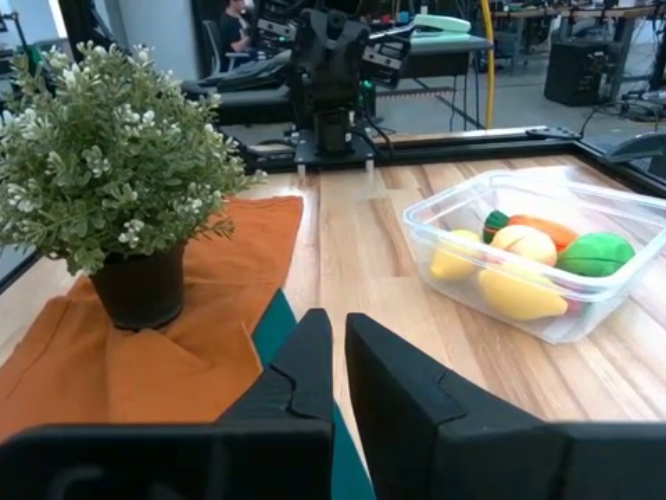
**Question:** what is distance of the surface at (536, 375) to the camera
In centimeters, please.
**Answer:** ~31.8 cm

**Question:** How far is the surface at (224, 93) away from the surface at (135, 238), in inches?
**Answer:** ~36.4 in

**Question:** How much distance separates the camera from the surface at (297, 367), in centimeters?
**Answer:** ~7.5 cm

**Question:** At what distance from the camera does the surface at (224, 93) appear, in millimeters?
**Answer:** ~1093 mm

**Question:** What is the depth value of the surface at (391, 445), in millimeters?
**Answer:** ~73 mm

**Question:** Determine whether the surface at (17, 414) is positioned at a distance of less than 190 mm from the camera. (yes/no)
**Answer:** no

